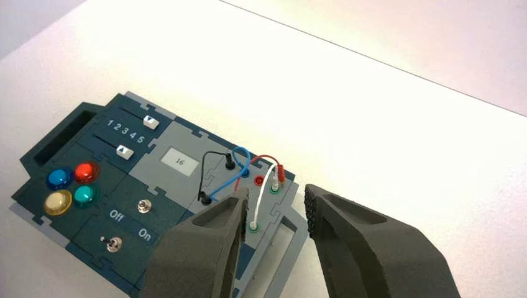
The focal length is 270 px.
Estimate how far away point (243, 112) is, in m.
0.501
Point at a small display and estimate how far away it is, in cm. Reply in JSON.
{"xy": [176, 159], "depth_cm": 37.0}
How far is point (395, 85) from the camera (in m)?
0.531
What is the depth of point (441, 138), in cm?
47.3
